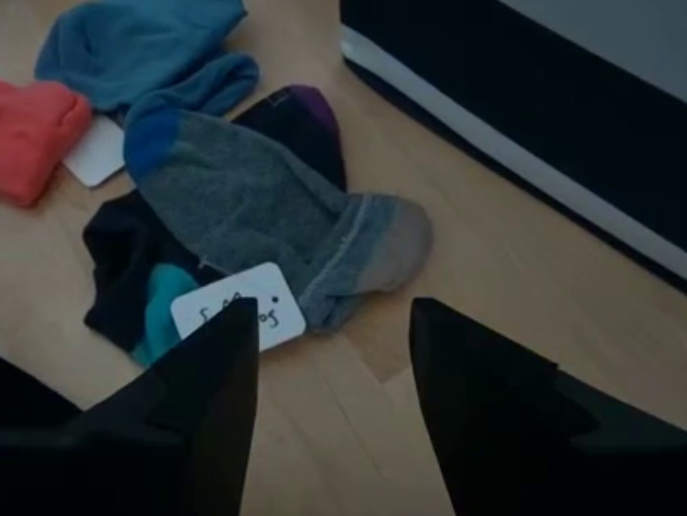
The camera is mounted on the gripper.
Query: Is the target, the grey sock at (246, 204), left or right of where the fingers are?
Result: Left.
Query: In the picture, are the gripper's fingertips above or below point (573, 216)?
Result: The gripper's fingertips appear below point (573, 216) in the picture.
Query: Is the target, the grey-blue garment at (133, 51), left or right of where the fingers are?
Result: Left.
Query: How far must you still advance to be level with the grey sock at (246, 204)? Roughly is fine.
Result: 6 inches.
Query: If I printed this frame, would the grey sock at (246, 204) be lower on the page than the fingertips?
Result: No.
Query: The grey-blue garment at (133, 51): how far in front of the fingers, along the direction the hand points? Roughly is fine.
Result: 9 inches.
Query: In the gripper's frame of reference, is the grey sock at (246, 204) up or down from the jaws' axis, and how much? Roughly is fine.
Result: 1 inch down.
